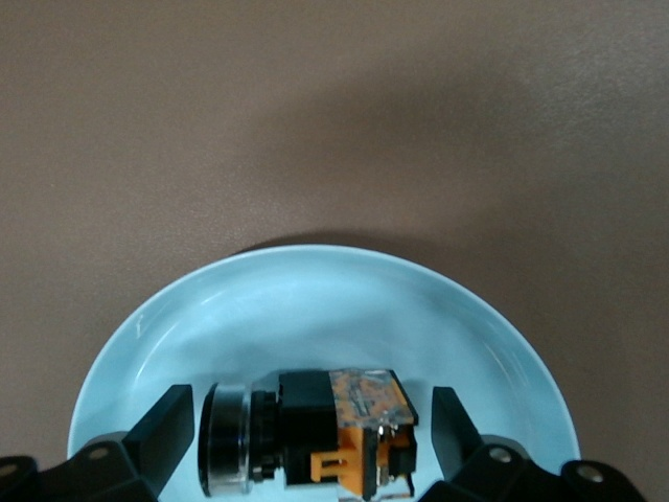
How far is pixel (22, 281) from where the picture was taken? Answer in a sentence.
Pixel (22, 281) is at a depth of 6.2 inches.
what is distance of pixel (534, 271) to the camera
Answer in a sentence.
Pixel (534, 271) is at a depth of 5.8 inches.
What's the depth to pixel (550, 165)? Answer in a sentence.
Pixel (550, 165) appears at a camera distance of 5.5 inches.
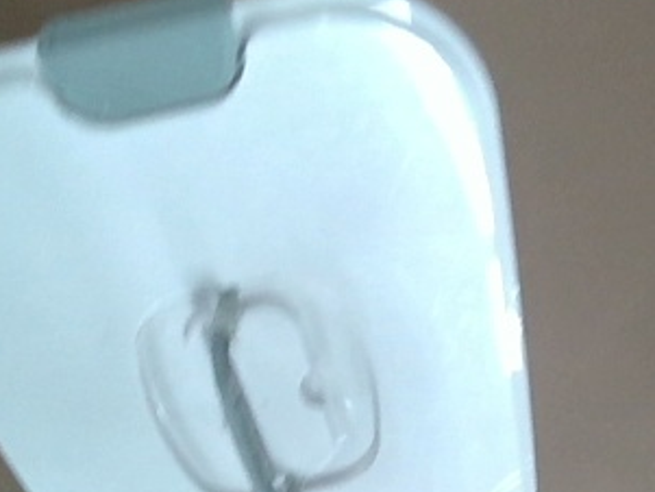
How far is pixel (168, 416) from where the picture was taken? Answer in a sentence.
Pixel (168, 416) is at a depth of 14.8 inches.
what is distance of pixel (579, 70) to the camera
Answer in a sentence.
Pixel (579, 70) is at a depth of 18.8 inches.
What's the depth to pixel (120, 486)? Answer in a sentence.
Pixel (120, 486) appears at a camera distance of 15.5 inches.
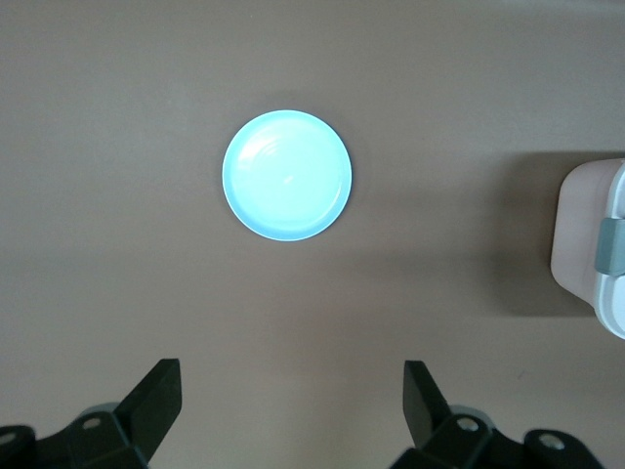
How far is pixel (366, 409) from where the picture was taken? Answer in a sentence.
Pixel (366, 409) is at a depth of 24.9 inches.
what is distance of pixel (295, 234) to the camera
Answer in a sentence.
Pixel (295, 234) is at a depth of 22.2 inches.
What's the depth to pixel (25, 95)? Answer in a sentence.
Pixel (25, 95) appears at a camera distance of 21.1 inches.
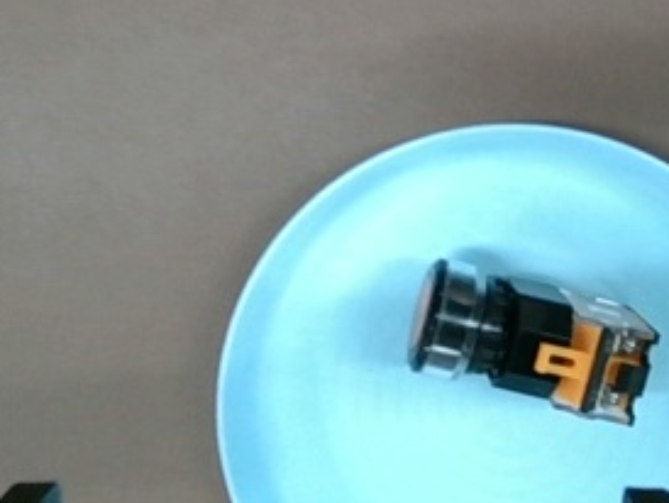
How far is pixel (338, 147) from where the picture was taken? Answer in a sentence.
Pixel (338, 147) is at a depth of 12.1 inches.
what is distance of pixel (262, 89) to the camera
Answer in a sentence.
Pixel (262, 89) is at a depth of 12.1 inches.
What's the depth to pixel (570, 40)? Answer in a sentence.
Pixel (570, 40) appears at a camera distance of 11.4 inches.
